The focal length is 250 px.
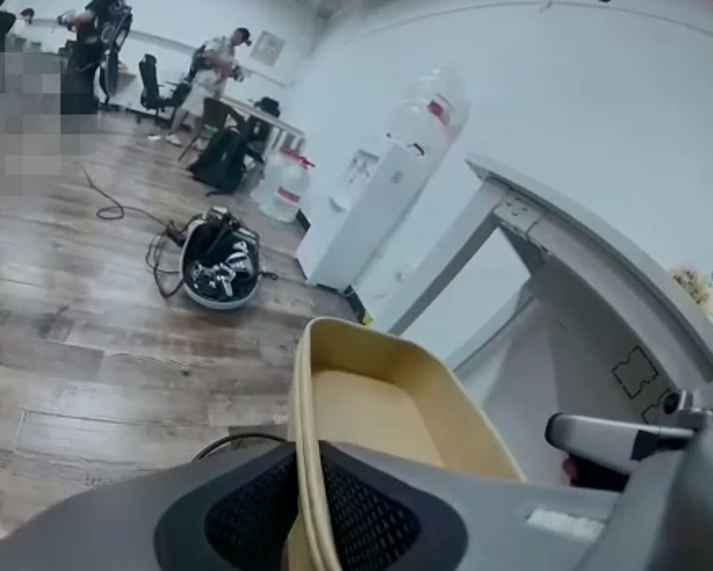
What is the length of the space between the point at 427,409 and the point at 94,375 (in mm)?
694

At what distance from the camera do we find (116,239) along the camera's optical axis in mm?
724

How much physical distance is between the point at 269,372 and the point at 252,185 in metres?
2.126

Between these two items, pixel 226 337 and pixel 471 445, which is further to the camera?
pixel 226 337

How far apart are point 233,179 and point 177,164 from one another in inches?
24.47

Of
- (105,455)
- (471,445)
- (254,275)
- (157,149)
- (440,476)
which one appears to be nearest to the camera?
(440,476)

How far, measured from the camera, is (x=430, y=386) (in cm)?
17.0

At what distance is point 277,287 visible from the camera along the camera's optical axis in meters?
1.145

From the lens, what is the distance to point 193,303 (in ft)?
2.428

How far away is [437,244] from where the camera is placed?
0.473 meters

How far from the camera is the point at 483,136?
1.097 meters

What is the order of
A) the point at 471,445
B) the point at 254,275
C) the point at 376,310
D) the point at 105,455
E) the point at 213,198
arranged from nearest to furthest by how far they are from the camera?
the point at 471,445 < the point at 105,455 < the point at 254,275 < the point at 376,310 < the point at 213,198

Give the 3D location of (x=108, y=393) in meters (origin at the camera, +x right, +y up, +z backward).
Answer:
(-0.553, -0.235, -0.353)

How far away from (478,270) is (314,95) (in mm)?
3240

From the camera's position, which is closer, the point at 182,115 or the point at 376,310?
the point at 376,310

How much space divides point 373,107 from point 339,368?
225.8 cm

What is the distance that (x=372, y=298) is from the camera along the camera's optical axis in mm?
1367

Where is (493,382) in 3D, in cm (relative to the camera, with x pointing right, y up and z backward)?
(50.8, -33.3, -83.7)

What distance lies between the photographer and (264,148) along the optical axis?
13.651 feet

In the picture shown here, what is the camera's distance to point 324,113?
8.294 ft

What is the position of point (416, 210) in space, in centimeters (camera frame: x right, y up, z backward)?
(31.6, 39.3, -131.0)

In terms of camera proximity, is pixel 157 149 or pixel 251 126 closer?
pixel 157 149

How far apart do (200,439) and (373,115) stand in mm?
2253
